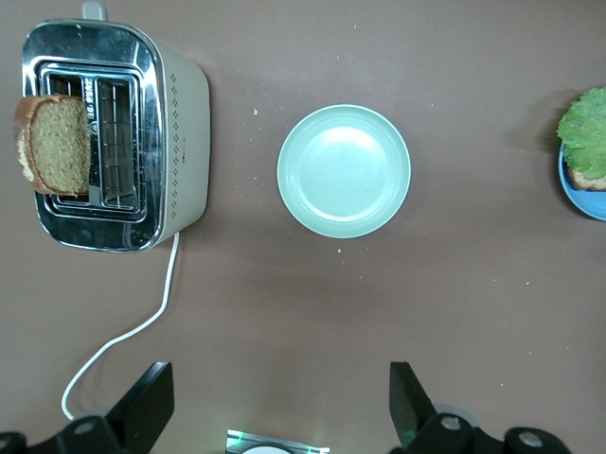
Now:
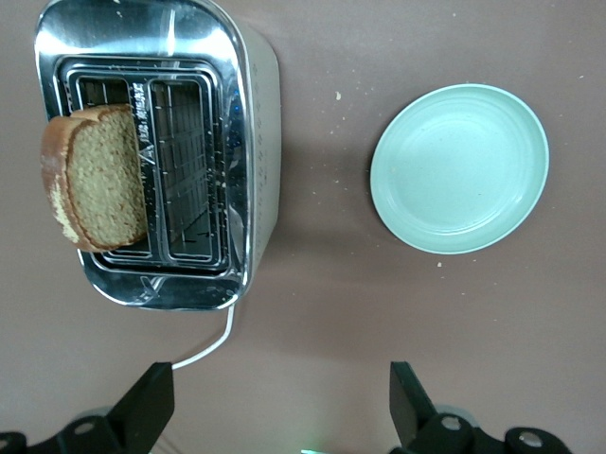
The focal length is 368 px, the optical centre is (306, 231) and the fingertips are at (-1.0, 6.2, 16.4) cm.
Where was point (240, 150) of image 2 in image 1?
[156, 128]
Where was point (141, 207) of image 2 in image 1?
[87, 170]
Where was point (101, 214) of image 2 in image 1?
[53, 165]
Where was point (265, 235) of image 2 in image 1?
[187, 207]
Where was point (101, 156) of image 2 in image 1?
[58, 125]
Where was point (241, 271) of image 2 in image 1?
[155, 219]
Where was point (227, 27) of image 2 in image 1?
[149, 47]
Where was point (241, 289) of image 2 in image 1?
[155, 234]
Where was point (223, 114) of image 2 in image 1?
[145, 102]
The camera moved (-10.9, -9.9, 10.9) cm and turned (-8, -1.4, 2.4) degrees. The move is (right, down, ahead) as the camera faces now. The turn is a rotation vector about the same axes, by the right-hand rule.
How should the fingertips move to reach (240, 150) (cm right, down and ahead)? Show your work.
In image 1: (156, 128)
Lens distortion: small
Corrected for the turn = (156, 128) rotated by (8, 1.4, -2.4) degrees = (154, 78)
Shift in x = 154 − 240 = -86 px
Pixels from centre = 154 − 306 = -152 px
Depth = (focal length × move right − pixels from centre × move ahead) ÷ shift = (368 × (-10.9) − (-152) × 10.9) ÷ (-86) = (-4011.2 − (-1656.8)) ÷ (-86) = -2354.4 ÷ (-86) = 27.4 cm
Right of the camera = (x − centre x) × depth ÷ focal length = (240 − 306) × 27.4 ÷ 368 = -4.9 cm
Down from the camera = (y − centre y) × depth ÷ focal length = (150 − 231) × 27.4 ÷ 368 = -6.0 cm
From the fingertips = (right, down, depth) − fingertips = (-4.9, -6.0, 27.4) − (-1.0, 6.2, 16.4) = (-3.9, -12.2, 11.0) cm
If I closed now, would that point be between the fingertips? no
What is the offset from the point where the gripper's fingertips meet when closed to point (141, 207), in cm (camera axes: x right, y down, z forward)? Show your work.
In image 1: (87, 170)
Lens distortion: small
Corrected for the turn = (87, 170) rotated by (8, 1.4, -2.4) degrees = (89, 126)
Shift in y = 126 − 207 = -81 px
Pixels from centre = 126 − 231 = -105 px
Depth = (focal length × move down − pixels from centre × move ahead) ÷ shift = (368 × (-9.9) − (-105) × 10.9) ÷ (-81) = (-3643.2 − (-1144.5)) ÷ (-81) = -2498.7 ÷ (-81) = 30.8 cm
Right of the camera = (x − centre x) × depth ÷ focal length = (141 − 306) × 30.8 ÷ 368 = -13.8 cm
Down from the camera = (y − centre y) × depth ÷ focal length = (207 − 231) × 30.8 ÷ 368 = -2.0 cm
From the fingertips = (right, down, depth) − fingertips = (-13.8, -2.0, 30.8) − (-1.0, 6.2, 16.4) = (-12.8, -8.2, 14.4) cm
If I closed now, would that point be between the fingertips? no
